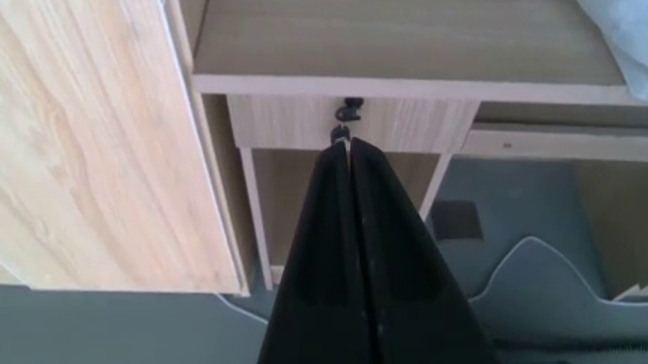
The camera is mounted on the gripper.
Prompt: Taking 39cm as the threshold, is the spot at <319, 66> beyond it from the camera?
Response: Yes.

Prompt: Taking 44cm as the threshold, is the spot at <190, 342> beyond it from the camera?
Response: Yes.

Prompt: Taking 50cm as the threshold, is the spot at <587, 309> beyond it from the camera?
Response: Yes.

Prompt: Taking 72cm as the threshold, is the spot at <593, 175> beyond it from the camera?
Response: Yes.

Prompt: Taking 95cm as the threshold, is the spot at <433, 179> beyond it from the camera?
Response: No.

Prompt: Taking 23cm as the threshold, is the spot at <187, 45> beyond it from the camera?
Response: Yes.

